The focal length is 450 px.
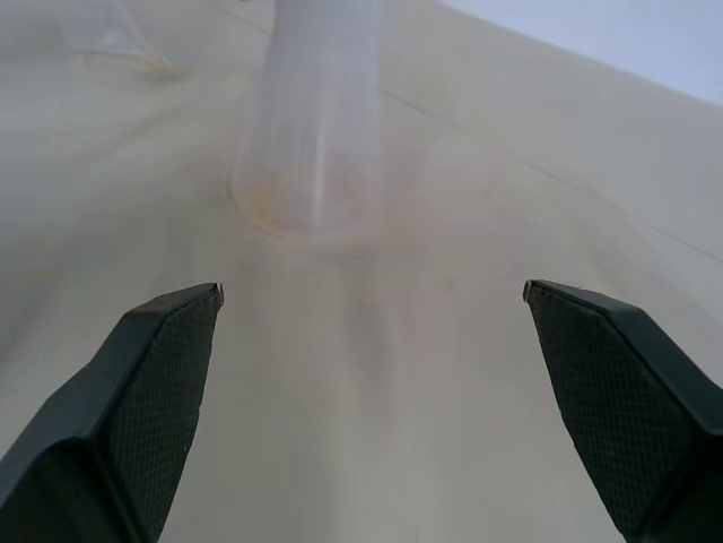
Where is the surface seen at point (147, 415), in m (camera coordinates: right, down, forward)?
(-0.031, 0.021, 0.065)

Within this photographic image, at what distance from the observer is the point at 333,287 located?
236 mm

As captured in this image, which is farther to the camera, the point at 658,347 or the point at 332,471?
the point at 332,471

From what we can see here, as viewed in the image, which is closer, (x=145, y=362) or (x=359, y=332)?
(x=145, y=362)

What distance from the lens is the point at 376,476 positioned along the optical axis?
0.549 feet

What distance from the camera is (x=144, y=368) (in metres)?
0.064

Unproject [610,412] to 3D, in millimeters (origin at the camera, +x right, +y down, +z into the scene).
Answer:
(42, 23, 72)

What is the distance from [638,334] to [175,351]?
7.4cm

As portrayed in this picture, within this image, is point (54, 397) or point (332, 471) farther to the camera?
point (332, 471)

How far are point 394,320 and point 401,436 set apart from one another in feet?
0.197

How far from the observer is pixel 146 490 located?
65mm

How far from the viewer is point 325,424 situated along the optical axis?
17.8 centimetres

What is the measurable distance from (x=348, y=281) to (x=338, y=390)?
0.223 feet

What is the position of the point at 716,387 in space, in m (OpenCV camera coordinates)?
(0.050, 0.016, 0.060)

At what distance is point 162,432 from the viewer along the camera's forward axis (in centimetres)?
7.0

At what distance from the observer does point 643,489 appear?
2.57 inches

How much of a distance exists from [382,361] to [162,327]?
0.477 ft

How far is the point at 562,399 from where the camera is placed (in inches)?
3.53

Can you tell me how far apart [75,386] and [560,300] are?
0.274 feet

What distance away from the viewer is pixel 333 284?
0.238 meters
